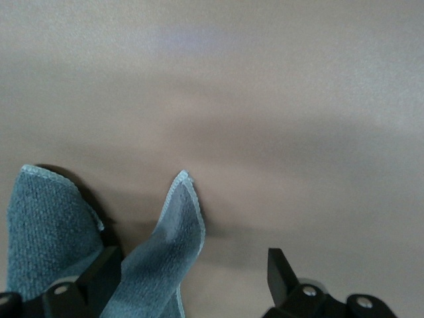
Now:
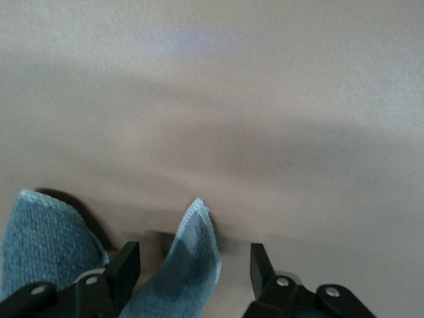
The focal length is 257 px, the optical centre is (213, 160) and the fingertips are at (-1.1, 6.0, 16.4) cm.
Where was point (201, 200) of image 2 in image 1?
[186, 172]
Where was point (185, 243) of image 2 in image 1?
[171, 209]
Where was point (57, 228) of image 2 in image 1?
[56, 197]
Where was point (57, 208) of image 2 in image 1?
[55, 180]
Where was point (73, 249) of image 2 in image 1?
[70, 216]
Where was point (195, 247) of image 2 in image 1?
[179, 213]
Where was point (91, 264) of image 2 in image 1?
[87, 229]
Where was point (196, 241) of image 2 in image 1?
[180, 207]
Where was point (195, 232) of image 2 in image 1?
[180, 200]
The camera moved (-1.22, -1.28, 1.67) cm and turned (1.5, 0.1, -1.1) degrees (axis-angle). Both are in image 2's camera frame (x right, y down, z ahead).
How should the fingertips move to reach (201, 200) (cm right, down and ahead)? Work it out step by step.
Same point in image 1: (186, 172)
Lens distortion: small
Corrected for the turn = (186, 172) rotated by (-1.5, -0.1, 1.1) degrees = (185, 178)
Parallax in y = 178 - 200 = -22 px
Pixels from centre = 178 - 160 = 18 px
Depth = (focal length * move down - pixels from centre * move ahead) / parallax = (257 * (-1.28) - 18 * 1.67) / (-22) = (-328.96 - 30.06) / (-22) = -359.02 / (-22) = 16.3 cm
Right of the camera = (x - centre x) * depth / focal length = (201 - 213) * 16.3 / 257 = -0.8 cm
Down from the camera = (y - centre y) * depth / focal length = (200 - 160) * 16.3 / 257 = 2.5 cm
Offset = (right, down, depth) - fingertips = (-0.8, 2.5, 16.3) - (-1.1, 6.0, 16.4) = (0.3, -3.5, -0.1) cm
Is that point where the fingertips would close? no
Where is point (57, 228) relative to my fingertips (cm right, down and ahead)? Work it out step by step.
Same point in image 1: (56, 197)
Lens distortion: small
Corrected for the turn = (56, 197) rotated by (-1.5, -0.1, 1.1) degrees = (54, 201)
Parallax in y = 201 - 228 = -27 px
Pixels from centre = 201 - 160 = 41 px
Depth = (focal length * move down - pixels from centre * move ahead) / parallax = (257 * (-1.28) - 41 * 1.67) / (-27) = (-328.96 - 68.47) / (-27) = -397.43 / (-27) = 14.7 cm
Right of the camera = (x - centre x) * depth / focal length = (57 - 213) * 14.7 / 257 = -8.9 cm
Down from the camera = (y - centre y) * depth / focal length = (228 - 160) * 14.7 / 257 = 3.9 cm
Offset = (right, down, depth) - fingertips = (-8.9, 3.9, 14.7) - (-1.1, 6.0, 16.4) = (-7.8, -2.1, -1.7) cm
Is that point where the fingertips would close? no
